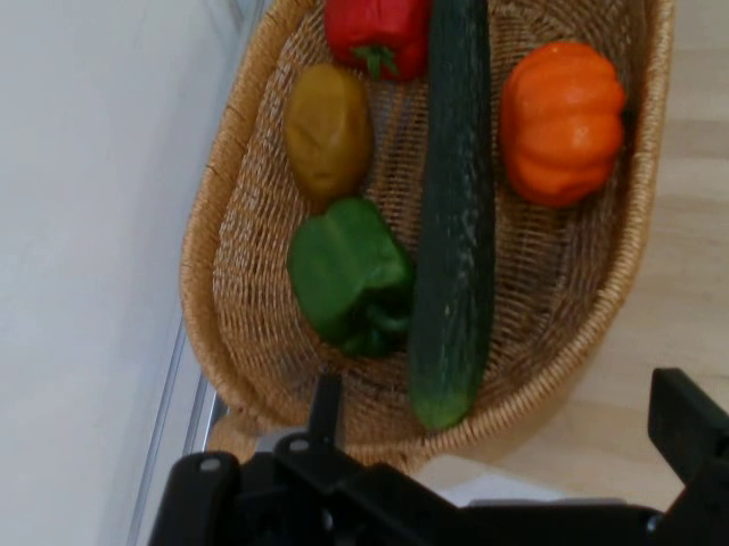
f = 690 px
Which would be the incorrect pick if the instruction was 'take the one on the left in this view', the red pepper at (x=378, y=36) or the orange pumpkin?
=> the orange pumpkin
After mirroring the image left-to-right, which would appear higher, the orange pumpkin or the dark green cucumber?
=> the orange pumpkin
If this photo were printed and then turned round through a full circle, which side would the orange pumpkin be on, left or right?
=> right
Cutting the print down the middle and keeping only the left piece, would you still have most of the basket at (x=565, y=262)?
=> no
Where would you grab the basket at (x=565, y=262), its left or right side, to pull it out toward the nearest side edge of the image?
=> right
